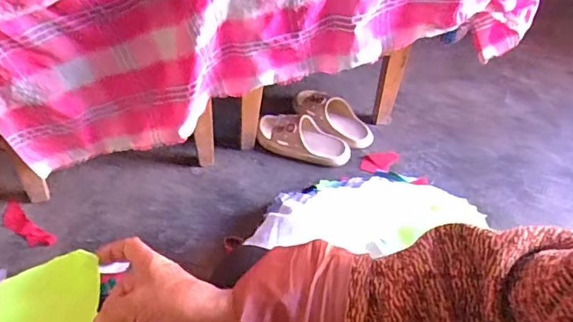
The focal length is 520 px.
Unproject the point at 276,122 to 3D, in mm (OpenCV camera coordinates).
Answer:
(-22, -88, 1179)

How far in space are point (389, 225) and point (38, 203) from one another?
0.689 m

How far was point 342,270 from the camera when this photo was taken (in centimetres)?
39.1

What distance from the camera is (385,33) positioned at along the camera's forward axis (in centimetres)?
90.2

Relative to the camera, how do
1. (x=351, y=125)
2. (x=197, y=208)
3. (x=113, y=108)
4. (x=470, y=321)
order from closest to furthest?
(x=470, y=321)
(x=113, y=108)
(x=197, y=208)
(x=351, y=125)

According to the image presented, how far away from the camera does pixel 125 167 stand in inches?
44.08

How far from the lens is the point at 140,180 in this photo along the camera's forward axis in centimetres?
110.5

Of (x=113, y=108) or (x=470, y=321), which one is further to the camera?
(x=113, y=108)

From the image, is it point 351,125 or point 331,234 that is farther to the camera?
point 351,125

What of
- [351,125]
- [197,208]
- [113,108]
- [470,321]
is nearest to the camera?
[470,321]

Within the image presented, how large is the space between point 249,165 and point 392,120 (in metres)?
0.382

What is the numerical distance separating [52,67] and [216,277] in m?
0.461

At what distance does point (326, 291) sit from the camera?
1.245ft

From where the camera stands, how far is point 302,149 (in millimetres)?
1165

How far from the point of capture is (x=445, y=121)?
1272 mm

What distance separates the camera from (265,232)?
90.1 centimetres

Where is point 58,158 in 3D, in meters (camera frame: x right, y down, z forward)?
(-0.424, -0.005, 0.959)

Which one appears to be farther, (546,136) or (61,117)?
(546,136)

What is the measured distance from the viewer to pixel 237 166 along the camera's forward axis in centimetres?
114.2

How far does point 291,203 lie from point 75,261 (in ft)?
1.815

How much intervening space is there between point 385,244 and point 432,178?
321 millimetres

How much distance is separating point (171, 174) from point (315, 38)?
46.4 centimetres

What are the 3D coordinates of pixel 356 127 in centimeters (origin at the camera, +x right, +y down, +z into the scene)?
(16.4, -7.8, 122.3)
